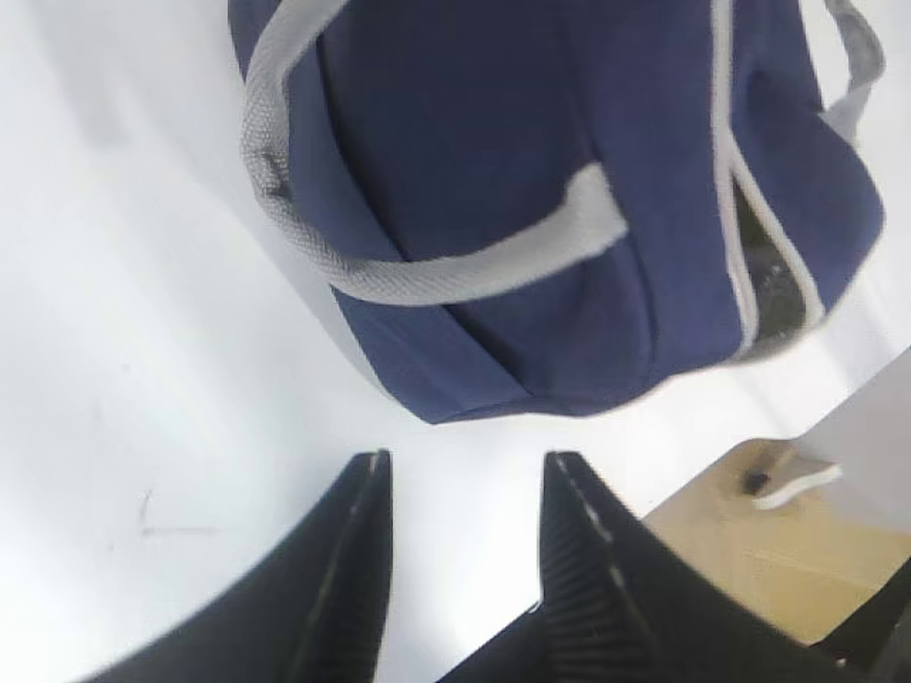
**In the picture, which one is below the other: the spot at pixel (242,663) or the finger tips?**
The spot at pixel (242,663).

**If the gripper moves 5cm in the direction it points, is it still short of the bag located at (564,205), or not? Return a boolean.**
True

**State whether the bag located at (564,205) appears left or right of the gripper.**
Right.

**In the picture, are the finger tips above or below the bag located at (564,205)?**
Below.

